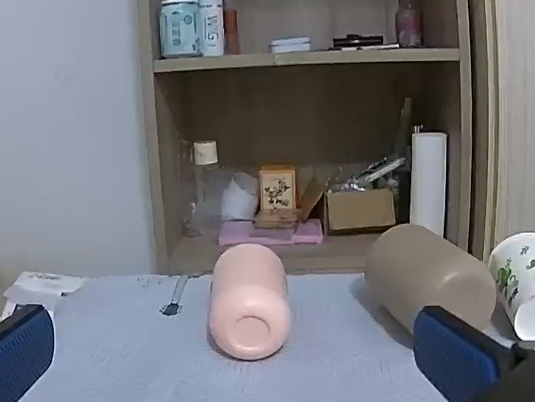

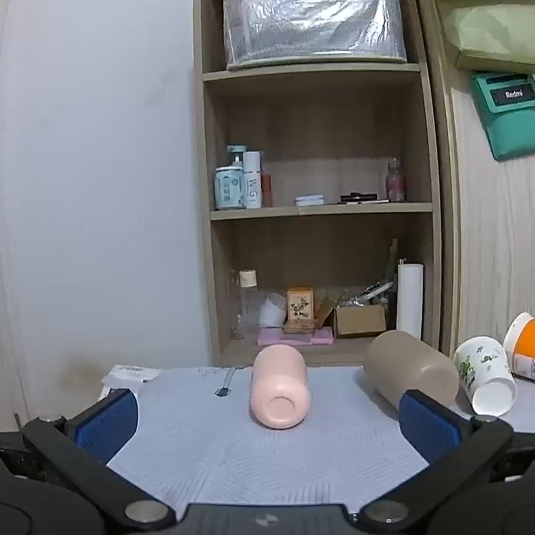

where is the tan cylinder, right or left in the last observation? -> right
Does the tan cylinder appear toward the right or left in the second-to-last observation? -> right
